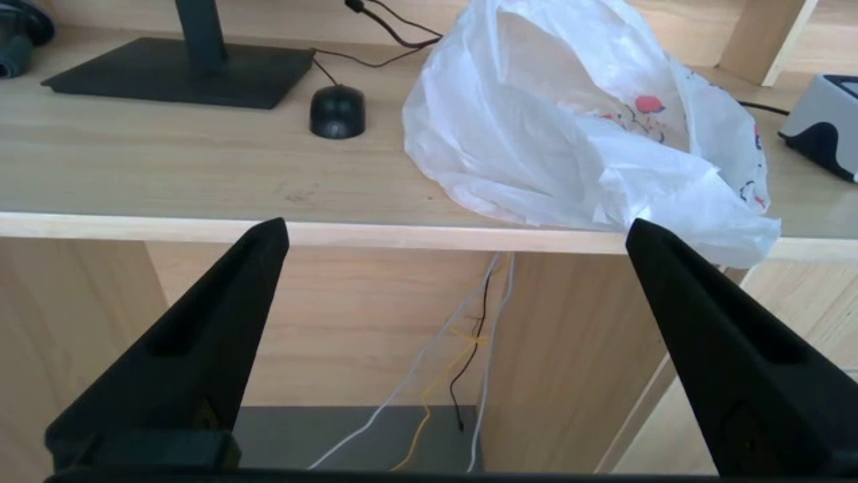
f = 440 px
Poking the bag at 570,133 so it moves toward the image's vertical centre line: right or left side?
right
Where, right or left, would the bag at 570,133 be in a left-right mirrored copy of the picture?
left
